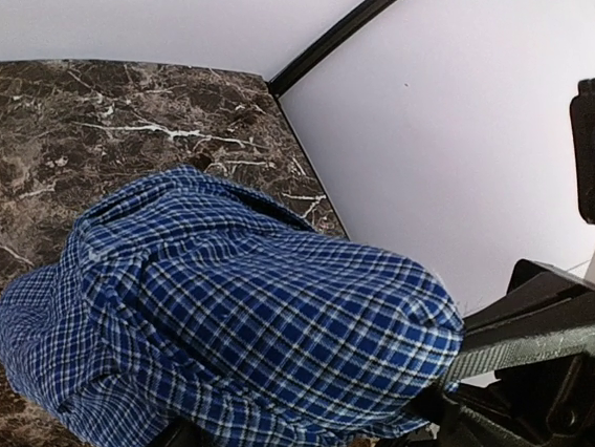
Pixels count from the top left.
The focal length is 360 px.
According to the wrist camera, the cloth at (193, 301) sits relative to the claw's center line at 37 mm up.
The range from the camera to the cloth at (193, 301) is 90 mm.
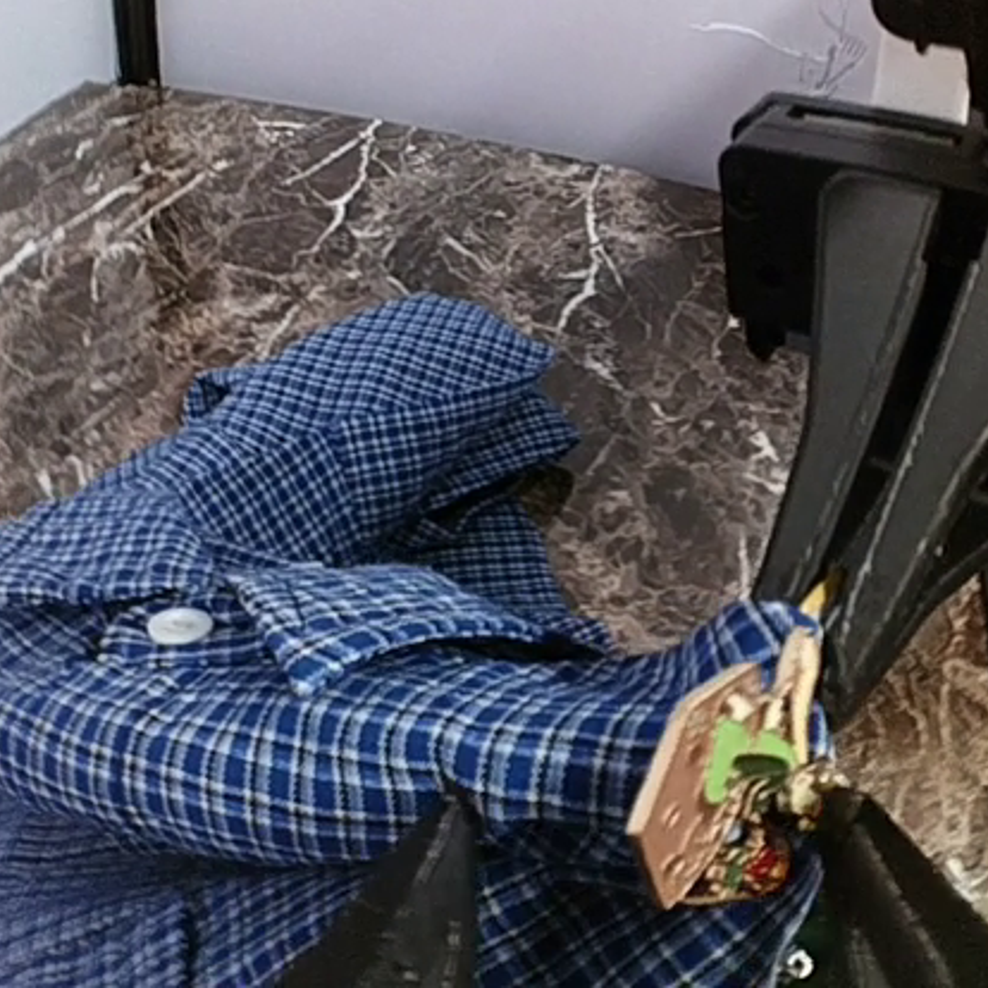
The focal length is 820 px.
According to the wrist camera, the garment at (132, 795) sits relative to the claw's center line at 33 mm down.
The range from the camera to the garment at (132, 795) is 127 mm.
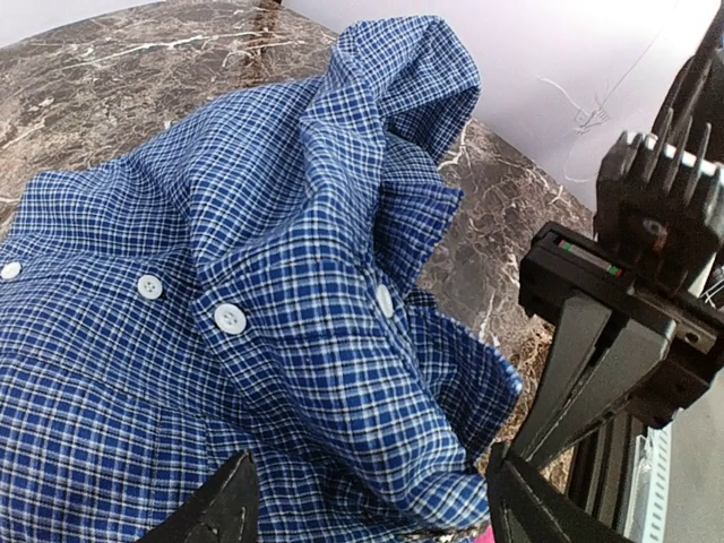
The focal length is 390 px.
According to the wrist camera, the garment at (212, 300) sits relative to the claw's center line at 24 mm up.
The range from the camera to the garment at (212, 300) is 130 mm.
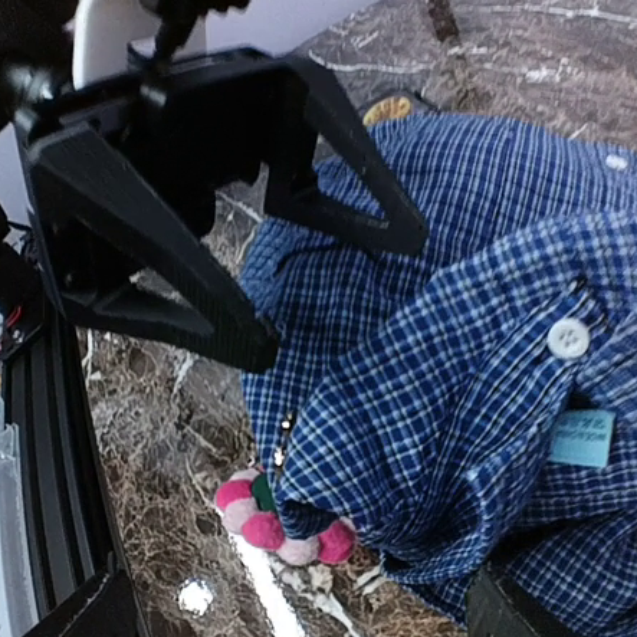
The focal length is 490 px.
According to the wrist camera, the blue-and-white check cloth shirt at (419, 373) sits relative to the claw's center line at 19 mm up.
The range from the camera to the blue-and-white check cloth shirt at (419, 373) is 143 mm.
